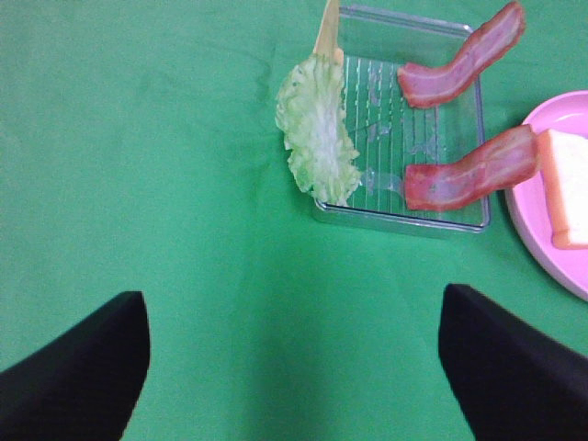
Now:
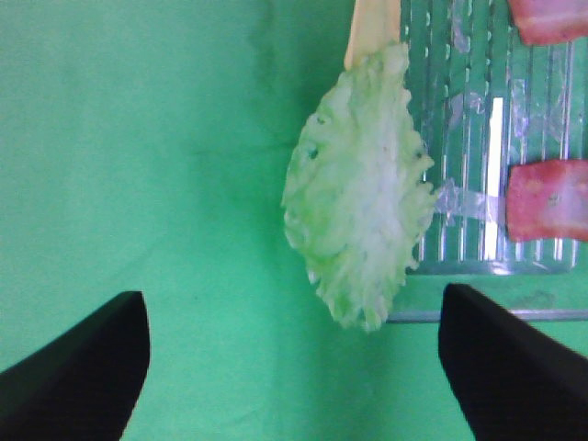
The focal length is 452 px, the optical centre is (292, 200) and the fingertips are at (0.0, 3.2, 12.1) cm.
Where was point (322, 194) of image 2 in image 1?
[296, 108]
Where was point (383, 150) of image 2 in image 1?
[329, 112]
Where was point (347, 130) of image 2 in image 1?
[312, 85]
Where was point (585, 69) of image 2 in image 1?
[444, 123]
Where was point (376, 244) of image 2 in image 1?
[323, 158]
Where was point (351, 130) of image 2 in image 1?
[313, 87]
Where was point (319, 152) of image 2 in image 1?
[297, 85]
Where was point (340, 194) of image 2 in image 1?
[305, 116]
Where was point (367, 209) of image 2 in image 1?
[319, 135]
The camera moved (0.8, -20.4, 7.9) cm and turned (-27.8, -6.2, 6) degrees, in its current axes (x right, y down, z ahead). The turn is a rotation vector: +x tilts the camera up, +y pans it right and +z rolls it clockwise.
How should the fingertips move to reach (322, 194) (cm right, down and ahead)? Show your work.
In image 1: (296, 108)
Lens distortion: small
With the camera's turn undone = (296, 108) rotated by (27.8, 6.2, -6) degrees = (328, -174)
Parallax in y = -174 - 194 = -368 px
Pixels from centre = -174 - 200 = -374 px
Depth = (focal length · move down - pixels from centre · move ahead) / parallax = (452 · (-20.4) - (-374) · 7.9) / (-368) = (-9220.8 - (-2954.6)) / (-368) = -6266.2 / (-368) = 17.0 cm
Right of the camera = (x - centre x) · depth / focal length = (322 - 292) · 17.0 / 452 = 1.1 cm
Down from the camera = (y - centre y) · depth / focal length = (194 - 200) · 17.0 / 452 = -0.2 cm
Offset = (right, down, depth) - fingertips = (1.1, -0.2, 17.0) - (0.0, 3.2, 12.1) = (1.1, -3.4, 4.9) cm
Between the fingers? no
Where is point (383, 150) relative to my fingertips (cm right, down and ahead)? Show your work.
In image 1: (329, 112)
Lens distortion: small
With the camera's turn undone = (329, 112) rotated by (27.8, 6.2, -6) degrees = (370, -176)
Parallax in y = -176 - 150 = -326 px
Pixels from centre = -176 - 200 = -376 px
Depth = (focal length · move down - pixels from centre · move ahead) / parallax = (452 · (-20.4) - (-376) · 7.9) / (-326) = (-9220.8 - (-2970.4)) / (-326) = -6250.4 / (-326) = 19.2 cm
Right of the camera = (x - centre x) · depth / focal length = (383 - 292) · 19.2 / 452 = 3.9 cm
Down from the camera = (y - centre y) · depth / focal length = (150 - 200) · 19.2 / 452 = -2.1 cm
Offset = (right, down, depth) - fingertips = (3.9, -2.1, 19.2) - (0.0, 3.2, 12.1) = (3.9, -5.3, 7.1) cm
Between the fingers? no
